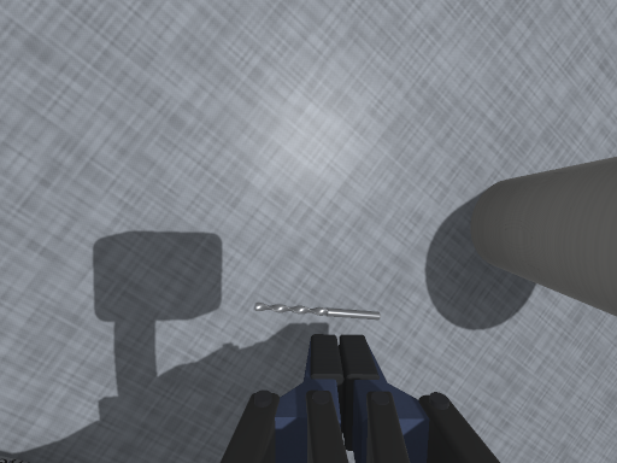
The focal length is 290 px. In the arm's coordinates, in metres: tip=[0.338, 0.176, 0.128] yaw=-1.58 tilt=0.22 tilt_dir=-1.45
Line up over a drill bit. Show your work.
Drill bit: at (321, 311)
Going straight down, the gripper lands at: (320, 332)
Error right in the picture ≈ 0.000 m
Error up in the picture ≈ 0.012 m
Picture right, in the arm's axes = (cos(yaw), sin(yaw)) = (cos(-1.58), sin(-1.58)) = (-0.009, -1.000)
Picture up, in the arm's axes = (-sin(yaw), cos(yaw)) = (1.000, -0.009)
Move = error right × picture right + error up × picture up = 0.000 × (-0.009, -1.000) + 0.012 × (1.000, -0.009) = (0.012, 0.000) m
New position = tip + move = (0.338, 0.176) + (0.012, 0.000) = (0.350, 0.176) m
Distance to move = √(0.012² + 0.000²) = 0.012 m
Lined up to begin with (within 0.02 m)? 0.012 < 0.02, so yes
